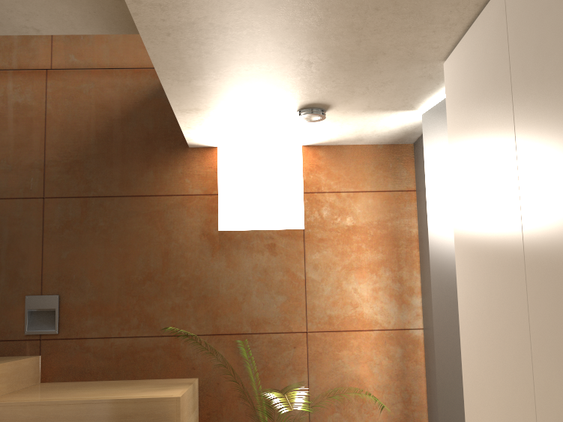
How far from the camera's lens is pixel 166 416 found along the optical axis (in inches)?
137

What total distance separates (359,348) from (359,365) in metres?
0.12

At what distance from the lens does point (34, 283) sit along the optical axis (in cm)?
455

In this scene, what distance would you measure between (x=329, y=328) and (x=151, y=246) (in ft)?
4.45

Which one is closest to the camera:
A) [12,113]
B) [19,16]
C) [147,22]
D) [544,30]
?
[544,30]

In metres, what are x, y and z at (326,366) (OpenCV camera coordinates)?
(0.31, 1.07, 4.52)

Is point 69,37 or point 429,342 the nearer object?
point 429,342

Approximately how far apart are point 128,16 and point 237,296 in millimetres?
2051

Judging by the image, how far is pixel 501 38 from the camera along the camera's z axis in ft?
7.94

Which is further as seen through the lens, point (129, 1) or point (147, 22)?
point (147, 22)

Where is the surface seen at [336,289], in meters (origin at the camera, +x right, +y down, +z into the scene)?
(0.39, 0.55, 4.60)

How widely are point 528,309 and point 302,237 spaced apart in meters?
2.53

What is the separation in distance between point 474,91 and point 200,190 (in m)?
2.40

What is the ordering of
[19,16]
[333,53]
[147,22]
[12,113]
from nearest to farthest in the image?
[147,22] → [333,53] → [19,16] → [12,113]

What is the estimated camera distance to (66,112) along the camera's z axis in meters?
4.73

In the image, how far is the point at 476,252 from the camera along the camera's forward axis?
2.74m

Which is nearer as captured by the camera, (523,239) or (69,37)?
(523,239)

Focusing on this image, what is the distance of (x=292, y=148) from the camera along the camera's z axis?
484cm

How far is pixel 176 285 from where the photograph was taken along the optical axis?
4.58m

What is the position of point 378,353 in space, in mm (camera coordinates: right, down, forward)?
(664, 978, 4544)

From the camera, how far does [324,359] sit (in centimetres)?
453

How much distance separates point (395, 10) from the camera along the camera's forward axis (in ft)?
8.67

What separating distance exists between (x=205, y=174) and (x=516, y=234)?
277cm
